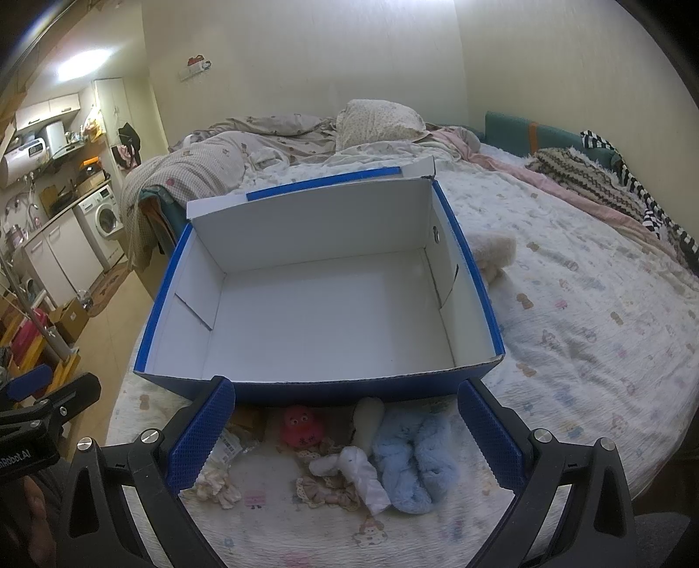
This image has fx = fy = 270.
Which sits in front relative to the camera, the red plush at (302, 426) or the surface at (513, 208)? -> red plush at (302, 426)
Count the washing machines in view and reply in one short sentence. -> There is one washing machine.
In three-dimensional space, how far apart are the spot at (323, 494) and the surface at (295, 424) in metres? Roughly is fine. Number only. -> 0.07
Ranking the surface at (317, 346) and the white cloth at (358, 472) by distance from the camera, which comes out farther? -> surface at (317, 346)
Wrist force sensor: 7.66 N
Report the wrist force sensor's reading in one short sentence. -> The wrist force sensor reads 7.66 N.
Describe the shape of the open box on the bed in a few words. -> Rectangular, with an open top
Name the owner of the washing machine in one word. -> Unknown
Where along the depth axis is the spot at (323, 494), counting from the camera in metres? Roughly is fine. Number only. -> 0.20
